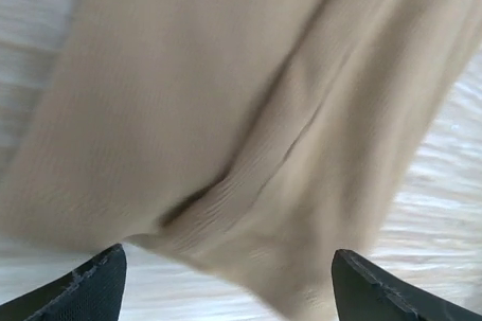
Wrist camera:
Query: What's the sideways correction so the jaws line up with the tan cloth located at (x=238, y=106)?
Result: 0.003 m to the right.
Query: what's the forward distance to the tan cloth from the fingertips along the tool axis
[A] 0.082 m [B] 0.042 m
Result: [B] 0.042 m
